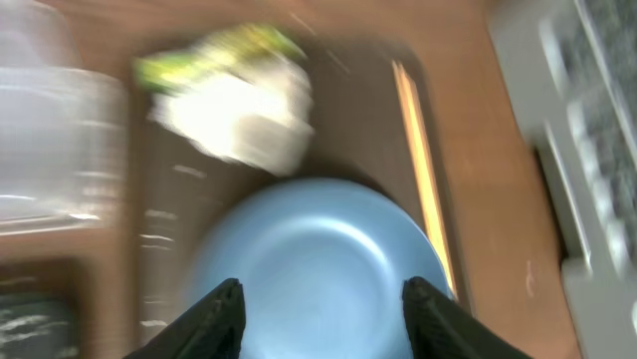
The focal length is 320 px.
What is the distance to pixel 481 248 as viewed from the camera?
0.331m

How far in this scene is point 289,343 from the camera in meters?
0.271

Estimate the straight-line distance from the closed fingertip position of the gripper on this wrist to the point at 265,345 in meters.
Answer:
0.205

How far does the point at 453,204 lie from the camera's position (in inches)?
13.25

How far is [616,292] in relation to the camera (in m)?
0.297

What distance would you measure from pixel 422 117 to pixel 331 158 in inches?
4.56

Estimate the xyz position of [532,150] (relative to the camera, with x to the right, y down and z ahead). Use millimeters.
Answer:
(248, -35, 375)

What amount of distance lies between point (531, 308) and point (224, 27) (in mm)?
426

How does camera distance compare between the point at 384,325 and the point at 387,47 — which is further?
the point at 387,47

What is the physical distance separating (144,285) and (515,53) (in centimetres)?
44.9

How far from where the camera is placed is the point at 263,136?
29.6 cm

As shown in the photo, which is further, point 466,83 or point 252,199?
point 466,83

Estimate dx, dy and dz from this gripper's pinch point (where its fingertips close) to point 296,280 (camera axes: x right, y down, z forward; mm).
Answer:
(-21, 55, 189)

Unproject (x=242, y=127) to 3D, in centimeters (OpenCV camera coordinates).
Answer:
(-6.9, -4.6, 28.6)

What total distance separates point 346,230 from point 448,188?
0.122 metres

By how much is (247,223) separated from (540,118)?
13.00 inches

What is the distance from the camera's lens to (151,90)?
0.972 feet

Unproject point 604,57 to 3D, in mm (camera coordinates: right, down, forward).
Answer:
(257, -111, 290)

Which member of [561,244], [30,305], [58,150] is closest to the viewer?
[30,305]

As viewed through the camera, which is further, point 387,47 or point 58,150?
point 387,47

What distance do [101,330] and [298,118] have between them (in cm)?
24.1

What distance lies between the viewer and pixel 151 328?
25.2 centimetres

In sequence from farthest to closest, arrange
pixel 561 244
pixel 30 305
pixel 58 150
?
pixel 561 244, pixel 58 150, pixel 30 305

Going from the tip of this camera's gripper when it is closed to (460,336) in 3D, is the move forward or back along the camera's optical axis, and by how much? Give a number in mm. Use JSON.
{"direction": "back", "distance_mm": 34}

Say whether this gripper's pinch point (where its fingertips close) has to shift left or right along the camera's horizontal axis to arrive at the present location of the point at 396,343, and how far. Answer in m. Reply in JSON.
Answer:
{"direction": "right", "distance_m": 0.069}

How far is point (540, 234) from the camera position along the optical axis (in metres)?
0.350

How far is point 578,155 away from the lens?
31.6 centimetres
